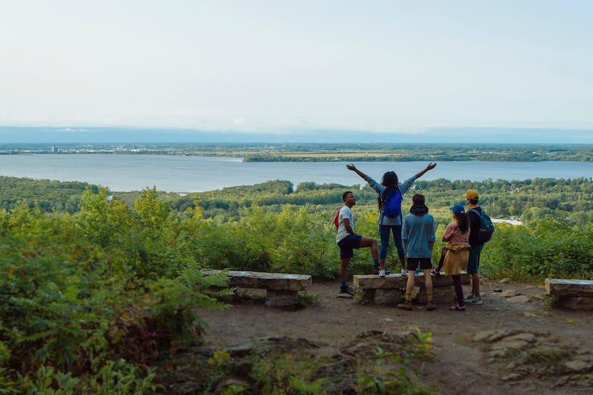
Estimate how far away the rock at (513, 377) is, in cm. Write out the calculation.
Endpoints: (501, 378), (522, 376)
Physical size ≈ 22.2 cm
Apparent size = √((522 − 501)² + (378 − 376)²) = 21 px
Focal length ≈ 480 px
Distance from the camera = focal length × physical size ÷ apparent size = 480 × 22.2 ÷ 21 = 507.4 cm
